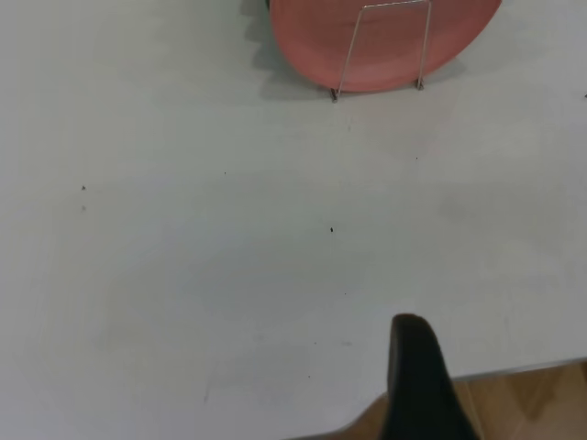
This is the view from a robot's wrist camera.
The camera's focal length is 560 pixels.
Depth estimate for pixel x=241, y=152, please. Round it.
Roughly 0.53 m from the viewpoint.
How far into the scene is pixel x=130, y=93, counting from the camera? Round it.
Close to 0.55 m.
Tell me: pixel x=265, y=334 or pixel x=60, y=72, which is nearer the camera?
Pretty sure it's pixel x=265, y=334.
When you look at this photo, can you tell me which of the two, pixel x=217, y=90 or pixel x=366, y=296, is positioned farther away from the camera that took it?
Pixel x=217, y=90, I'd say.
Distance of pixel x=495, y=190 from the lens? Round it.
The camera is 0.51 m from pixel x=495, y=190.
